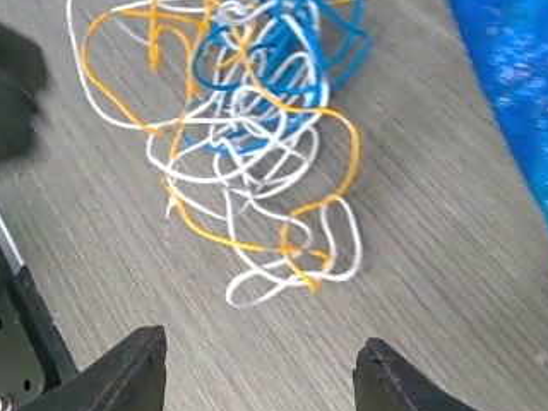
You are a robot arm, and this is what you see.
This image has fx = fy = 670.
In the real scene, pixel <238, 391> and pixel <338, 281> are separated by 2.5 inches, point to point.
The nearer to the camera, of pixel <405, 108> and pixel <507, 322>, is pixel <507, 322>.
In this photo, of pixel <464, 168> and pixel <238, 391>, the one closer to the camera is pixel <464, 168>.
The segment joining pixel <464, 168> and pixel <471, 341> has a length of 2.2 inches.
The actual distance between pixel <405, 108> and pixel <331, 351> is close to 3.5 inches.
